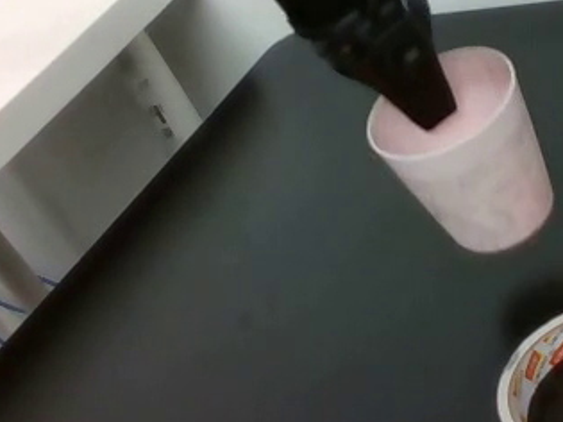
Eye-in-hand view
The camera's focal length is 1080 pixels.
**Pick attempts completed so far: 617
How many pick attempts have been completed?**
617 pick attempts have been completed.

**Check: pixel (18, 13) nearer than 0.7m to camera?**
No.

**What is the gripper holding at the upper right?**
A pale pink cup

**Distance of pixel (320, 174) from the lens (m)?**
Approx. 0.71m.

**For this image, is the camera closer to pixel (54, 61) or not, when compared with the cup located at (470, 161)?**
No.

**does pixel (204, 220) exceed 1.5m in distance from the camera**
No.

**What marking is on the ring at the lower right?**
It has orange and red printed labels on a pale background.

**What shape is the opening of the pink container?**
Round

